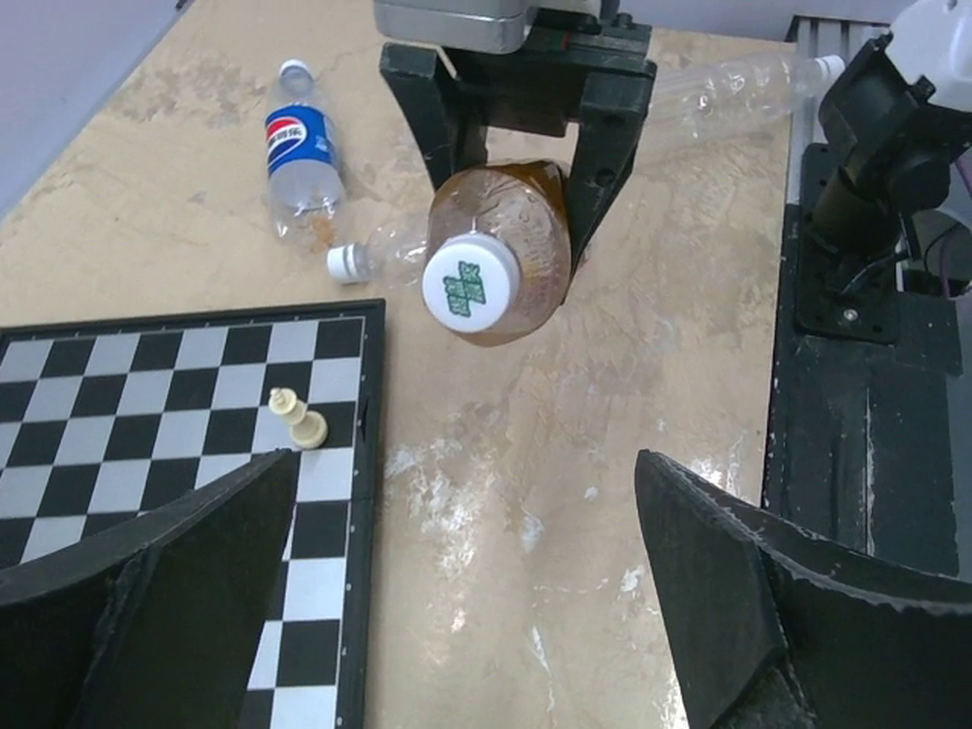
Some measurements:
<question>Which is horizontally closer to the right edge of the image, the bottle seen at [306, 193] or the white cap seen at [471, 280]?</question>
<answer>the white cap</answer>
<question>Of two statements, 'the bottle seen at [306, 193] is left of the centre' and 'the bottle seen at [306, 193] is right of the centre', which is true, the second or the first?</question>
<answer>the first</answer>
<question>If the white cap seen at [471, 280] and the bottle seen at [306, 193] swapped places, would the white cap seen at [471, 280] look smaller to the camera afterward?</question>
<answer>yes</answer>
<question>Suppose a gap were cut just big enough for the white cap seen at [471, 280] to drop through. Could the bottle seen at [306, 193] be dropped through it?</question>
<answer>no</answer>
